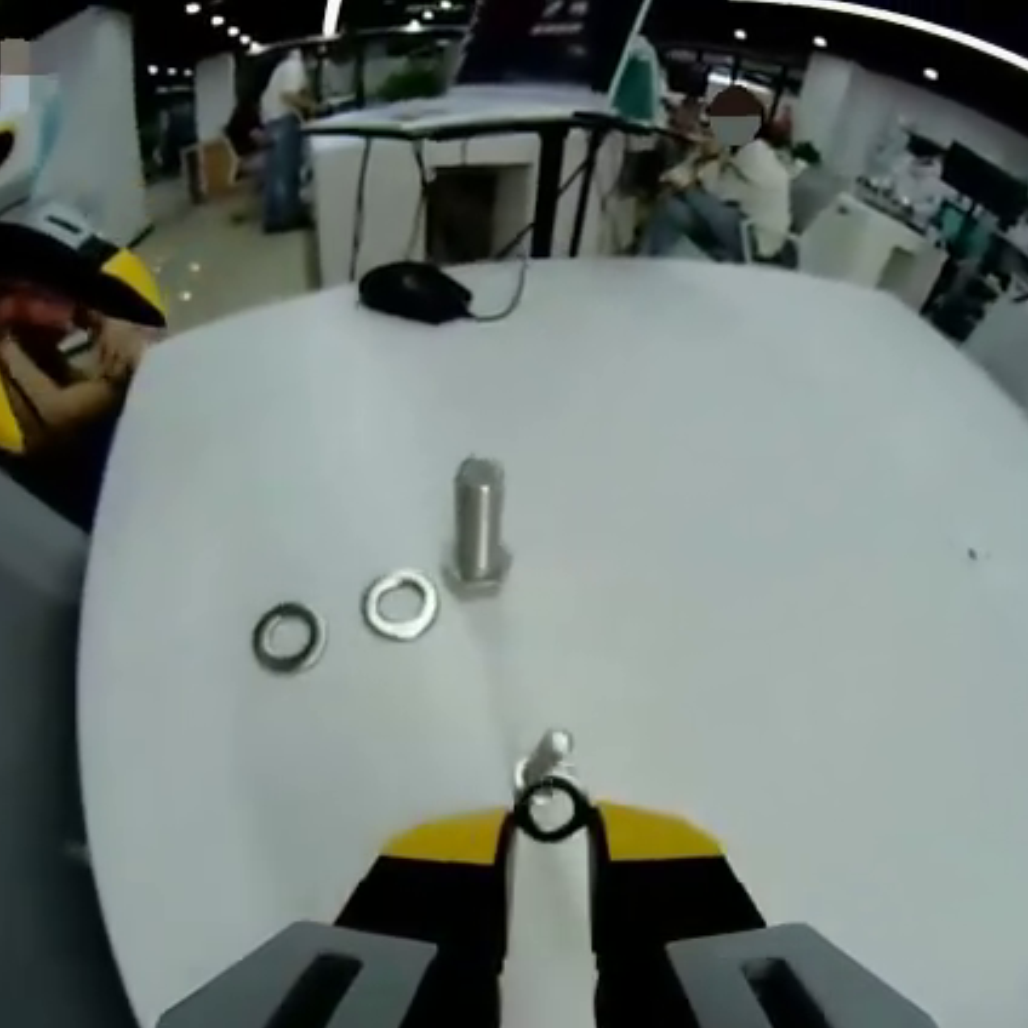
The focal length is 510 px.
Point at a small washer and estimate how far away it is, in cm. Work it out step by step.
Position in the image: (403, 631)
Endpoints: (364, 606), (437, 606)
Apparent size = 437 − 364 = 73 px
Physical size ≈ 3.5 cm
Depth = focal length × physical size ÷ apparent size = 510 × 3.5 ÷ 73 = 24.5 cm
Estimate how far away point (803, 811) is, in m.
0.191
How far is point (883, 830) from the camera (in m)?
0.184
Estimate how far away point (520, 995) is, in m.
0.144
